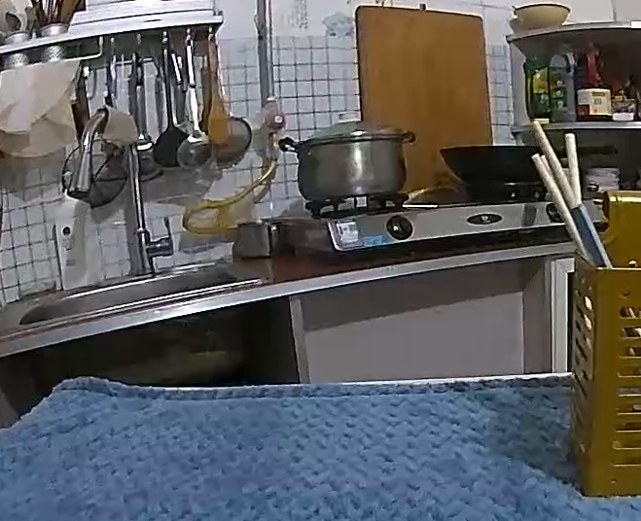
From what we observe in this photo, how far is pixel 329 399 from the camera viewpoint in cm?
48.0

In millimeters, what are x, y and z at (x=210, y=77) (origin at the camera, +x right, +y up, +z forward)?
(-295, 478, 1498)

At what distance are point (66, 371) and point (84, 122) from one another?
0.68 m

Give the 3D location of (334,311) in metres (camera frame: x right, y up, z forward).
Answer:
(0.026, -0.097, 1.152)

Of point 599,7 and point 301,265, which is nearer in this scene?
point 301,265

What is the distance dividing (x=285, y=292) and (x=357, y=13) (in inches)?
39.69

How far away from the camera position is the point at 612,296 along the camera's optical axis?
273mm

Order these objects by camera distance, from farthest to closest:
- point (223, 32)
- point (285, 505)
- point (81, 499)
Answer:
point (223, 32)
point (81, 499)
point (285, 505)

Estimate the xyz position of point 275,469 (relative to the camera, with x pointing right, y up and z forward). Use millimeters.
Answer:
(-32, -132, 370)

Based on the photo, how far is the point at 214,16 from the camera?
1.46m

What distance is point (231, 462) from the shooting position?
38.7 centimetres

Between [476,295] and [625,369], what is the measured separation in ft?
3.35

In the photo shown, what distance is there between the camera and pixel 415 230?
48.00 inches

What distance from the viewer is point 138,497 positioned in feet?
1.15

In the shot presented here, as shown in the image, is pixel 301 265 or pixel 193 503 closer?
pixel 193 503

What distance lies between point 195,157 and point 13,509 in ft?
3.85

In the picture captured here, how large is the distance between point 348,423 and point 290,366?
69.5cm

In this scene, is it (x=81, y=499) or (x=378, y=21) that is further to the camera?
(x=378, y=21)

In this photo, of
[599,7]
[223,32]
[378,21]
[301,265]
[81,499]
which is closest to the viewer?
[81,499]

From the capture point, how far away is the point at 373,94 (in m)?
1.69

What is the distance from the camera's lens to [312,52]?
5.393ft

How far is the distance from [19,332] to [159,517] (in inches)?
30.20

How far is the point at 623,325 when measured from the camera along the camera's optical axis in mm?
273
